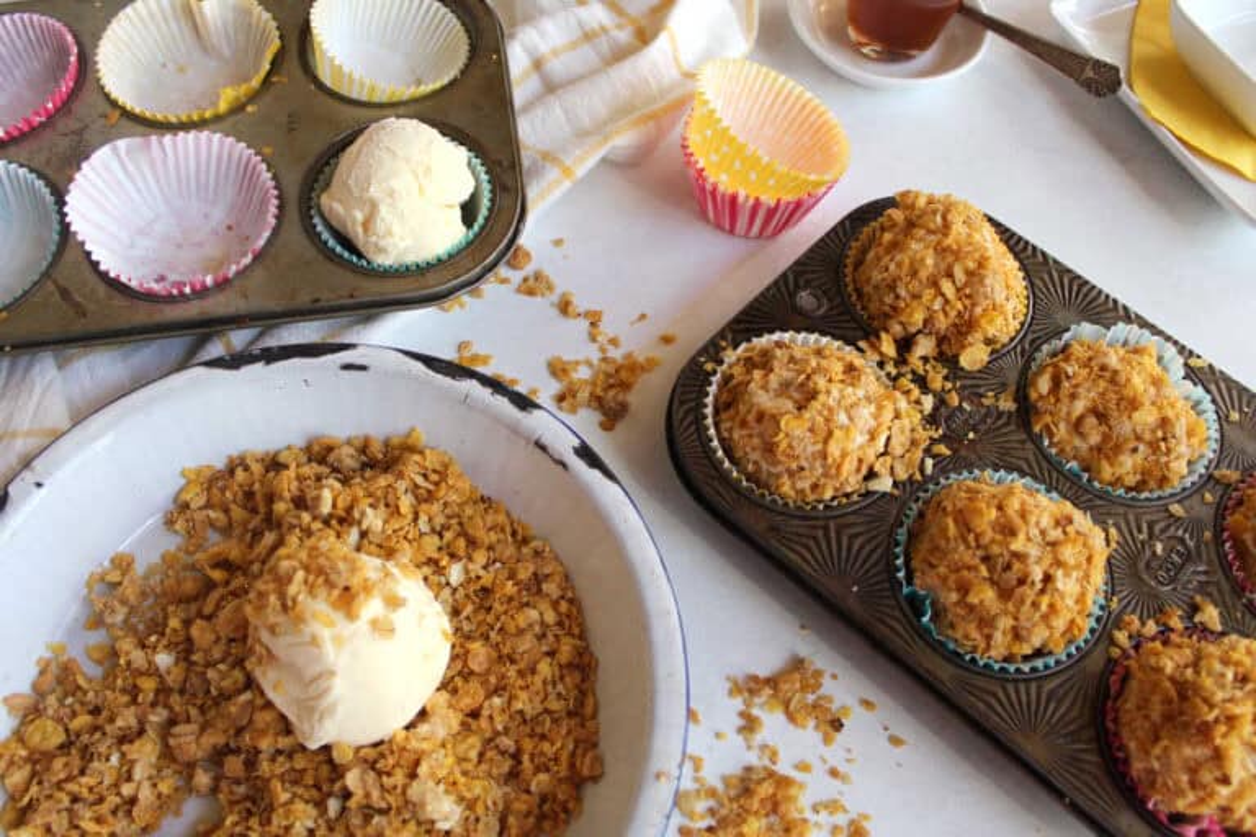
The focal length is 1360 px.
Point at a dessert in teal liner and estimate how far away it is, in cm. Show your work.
Position in the image: (1003, 571)
Endpoints: (906, 509), (1096, 633)
Apparent size = √((1096 - 906)² + (633 - 509)²) = 227 px
True size ≈ 6.9 cm
Depth = focal length · true size / apparent size = 1360 · 6.9 / 227 = 41.3 cm
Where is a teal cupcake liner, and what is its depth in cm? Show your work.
Position in the image: (928, 600)
Endpoints: (911, 499), (1052, 667)
Apparent size = √((1052 - 911)² + (667 - 499)²) = 219 px
True size ≈ 6.9 cm
Depth = focal length · true size / apparent size = 1360 · 6.9 / 219 = 42.8 cm
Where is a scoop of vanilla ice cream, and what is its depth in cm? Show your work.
Position in the image: (345, 643)
Endpoints: (270, 564), (414, 715)
Apparent size = √((414 - 270)² + (715 - 564)²) = 209 px
True size ≈ 5.9 cm
Depth = focal length · true size / apparent size = 1360 · 5.9 / 209 = 38.4 cm
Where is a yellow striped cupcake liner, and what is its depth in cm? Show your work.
Position in the image: (764, 133)
Endpoints: (695, 93), (839, 177)
Apparent size = √((839 - 695)² + (177 - 93)²) = 167 px
True size ≈ 6.3 cm
Depth = focal length · true size / apparent size = 1360 · 6.3 / 167 = 51.3 cm
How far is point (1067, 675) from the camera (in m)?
0.42
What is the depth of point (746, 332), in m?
0.47
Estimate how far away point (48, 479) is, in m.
0.40
